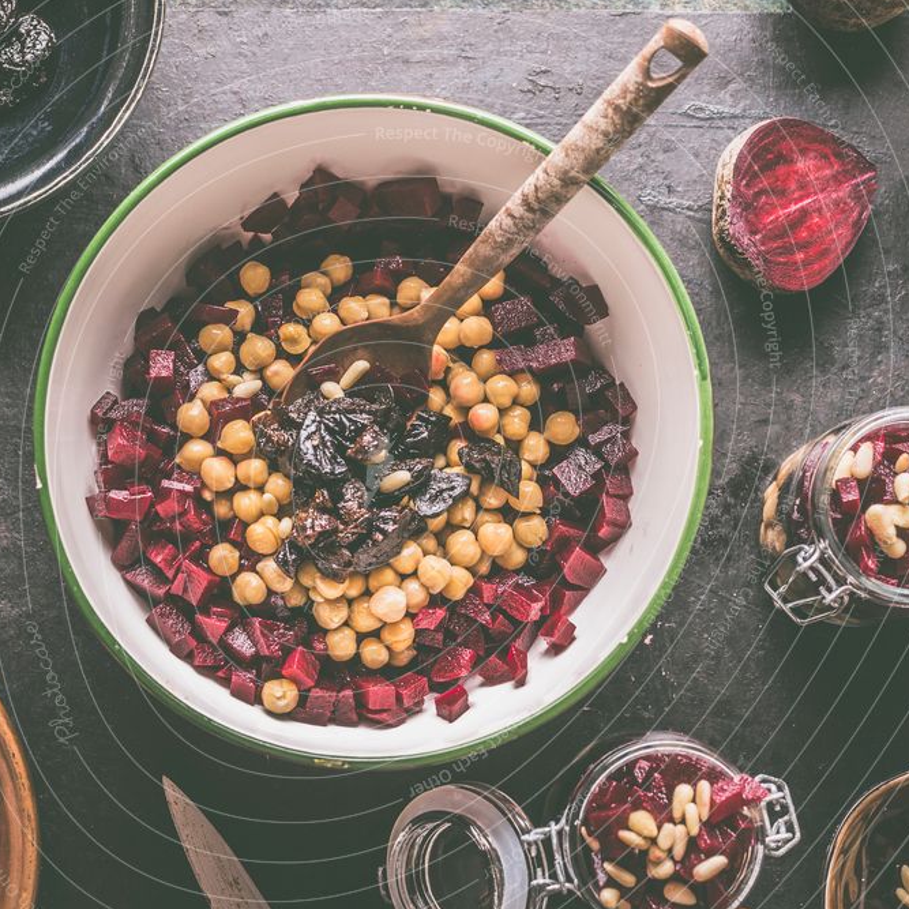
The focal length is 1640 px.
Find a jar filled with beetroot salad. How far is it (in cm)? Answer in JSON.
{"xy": [588, 848], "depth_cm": 56.6}
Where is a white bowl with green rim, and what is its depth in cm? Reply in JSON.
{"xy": [363, 156], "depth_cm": 55.2}
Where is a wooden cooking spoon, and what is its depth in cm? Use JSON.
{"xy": [517, 216], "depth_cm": 51.0}
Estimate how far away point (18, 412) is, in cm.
60.1
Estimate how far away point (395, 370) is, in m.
0.562
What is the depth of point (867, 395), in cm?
61.2
